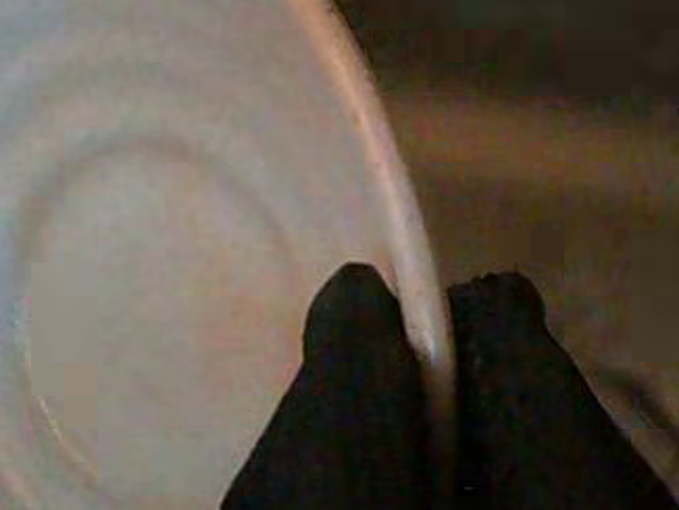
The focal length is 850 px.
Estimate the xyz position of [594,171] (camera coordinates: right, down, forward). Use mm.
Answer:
(96, -32, 310)

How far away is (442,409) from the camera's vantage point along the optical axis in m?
0.077

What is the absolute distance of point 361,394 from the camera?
0.232ft

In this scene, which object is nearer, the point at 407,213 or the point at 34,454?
the point at 407,213

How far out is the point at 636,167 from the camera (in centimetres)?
30.8

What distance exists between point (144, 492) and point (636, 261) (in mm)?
220

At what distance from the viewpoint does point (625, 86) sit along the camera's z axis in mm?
301

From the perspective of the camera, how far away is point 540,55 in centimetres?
29.9

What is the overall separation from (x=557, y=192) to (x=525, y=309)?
0.242m

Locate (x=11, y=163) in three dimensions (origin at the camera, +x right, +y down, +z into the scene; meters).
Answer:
(-0.057, -0.016, 0.147)

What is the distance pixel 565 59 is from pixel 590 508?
26.2 centimetres

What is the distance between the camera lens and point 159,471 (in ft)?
0.466

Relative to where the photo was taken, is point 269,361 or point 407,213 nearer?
point 407,213

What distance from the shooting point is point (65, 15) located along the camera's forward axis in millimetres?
128

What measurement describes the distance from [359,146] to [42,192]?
3.38 inches

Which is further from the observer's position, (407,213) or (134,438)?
(134,438)

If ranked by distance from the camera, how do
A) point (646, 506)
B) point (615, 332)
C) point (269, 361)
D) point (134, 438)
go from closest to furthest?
point (646, 506) → point (269, 361) → point (134, 438) → point (615, 332)

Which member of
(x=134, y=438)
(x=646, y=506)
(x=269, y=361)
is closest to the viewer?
(x=646, y=506)

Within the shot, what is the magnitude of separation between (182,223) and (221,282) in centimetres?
1.2

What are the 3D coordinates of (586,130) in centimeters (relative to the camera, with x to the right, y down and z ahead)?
(9.2, -4.7, 30.9)

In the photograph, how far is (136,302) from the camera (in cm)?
14.0

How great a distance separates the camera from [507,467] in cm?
6.7
